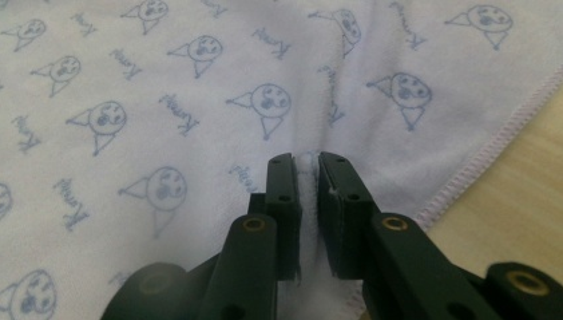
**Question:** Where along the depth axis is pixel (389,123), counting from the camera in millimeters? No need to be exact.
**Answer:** Pixel (389,123) lies at roughly 114 mm from the camera.

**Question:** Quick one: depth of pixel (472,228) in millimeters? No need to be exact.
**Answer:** Pixel (472,228) lies at roughly 95 mm from the camera.

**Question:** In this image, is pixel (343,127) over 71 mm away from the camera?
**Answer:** yes

